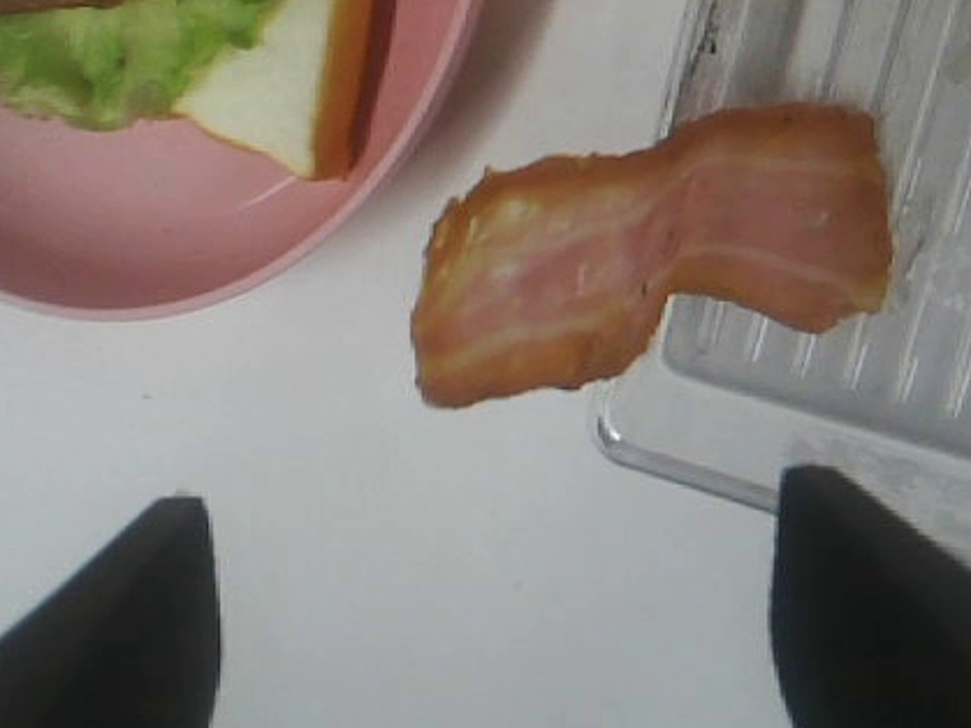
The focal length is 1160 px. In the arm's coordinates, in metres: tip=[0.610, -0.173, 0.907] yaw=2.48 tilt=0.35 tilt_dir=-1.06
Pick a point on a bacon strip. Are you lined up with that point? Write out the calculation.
Bacon strip: pixel (758, 207)
Going straight down, the gripper lands at: (632, 319)
Offset right in the picture ≈ 0.018 m
Offset up in the picture ≈ 0.014 m
Picture right, in the arm's axes = (cos(yaw), sin(yaw)) = (cos(2.48), sin(2.48)) = (-0.789, 0.614)
Picture up, in the arm's axes = (-sin(yaw), cos(yaw)) = (-0.614, -0.789)
Move = offset right × picture right + offset up × picture up = 0.018 × (-0.789, 0.614) + 0.014 × (-0.614, -0.789) = (-0.023, 0.000) m
New position = tip + move = (0.610, -0.173) + (-0.023, 0.000) = (0.587, -0.173) m
Distance to move = √((-0.023)² + 0.000²) = 0.023 m
Lined up (within 0.02 m)? 0.023 ≥ 0.02, so no
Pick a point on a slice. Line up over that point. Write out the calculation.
Slice: pixel (279, 98)
Going straight down, the gripper lands at: (632, 319)
Offset right in the picture ≈ -0.092 m
Offset up in the picture ≈ 0.034 m
Picture right, in the arm's axes = (cos(yaw), sin(yaw)) = (cos(2.48), sin(2.48)) = (-0.789, 0.614)
Picture up, in the arm's axes = (-sin(yaw), cos(yaw)) = (-0.614, -0.789)
Move = offset right × picture right + offset up × picture up = -0.092 × (-0.789, 0.614) + 0.034 × (-0.614, -0.789) = (0.052, -0.083) m
New position = tip + move = (0.610, -0.173) + (0.052, -0.083) = (0.662, -0.256) m
Distance to move = √(0.052² + (-0.083)²) = 0.098 m
Lined up before the move (within 0.02 m)? 0.098 ≥ 0.02, so no
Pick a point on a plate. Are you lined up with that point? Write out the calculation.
Plate: pixel (151, 219)
Going straight down, the gripper lands at: (632, 319)
Offset right in the picture ≈ -0.138 m
Offset up in the picture ≈ -0.002 m
Picture right, in the arm's axes = (cos(yaw), sin(yaw)) = (cos(2.48), sin(2.48)) = (-0.789, 0.614)
Picture up, in the arm's axes = (-sin(yaw), cos(yaw)) = (-0.614, -0.789)
Move = offset right × picture right + offset up × picture up = -0.138 × (-0.789, 0.614) + (-0.002) × (-0.614, -0.789) = (0.110, -0.083) m
New position = tip + move = (0.610, -0.173) + (0.110, -0.083) = (0.720, -0.256) m
Distance to move = √(0.110² + (-0.083)²) = 0.138 m
Lined up (within 0.02 m)? 0.138 ≥ 0.02, so no
